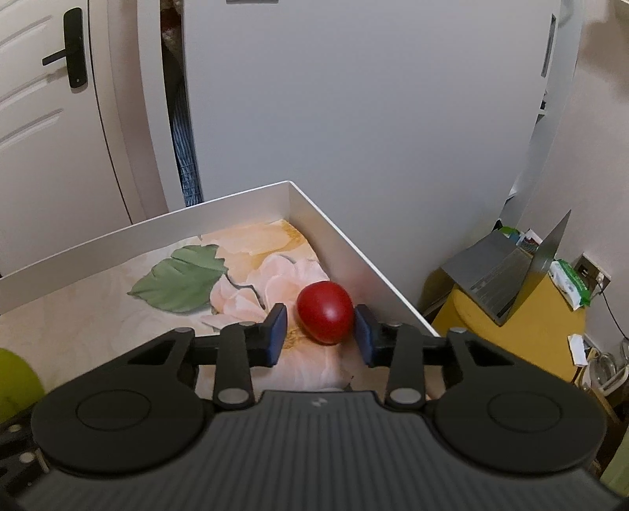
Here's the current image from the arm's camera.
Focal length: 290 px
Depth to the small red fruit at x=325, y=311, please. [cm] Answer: 14.4 cm
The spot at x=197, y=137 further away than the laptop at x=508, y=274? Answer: No
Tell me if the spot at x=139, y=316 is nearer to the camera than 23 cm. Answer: Yes
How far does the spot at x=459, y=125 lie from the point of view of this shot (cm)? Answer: 41.6 cm
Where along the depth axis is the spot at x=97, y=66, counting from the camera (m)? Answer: 0.580 m
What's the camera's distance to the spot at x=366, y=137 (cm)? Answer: 32.9 cm
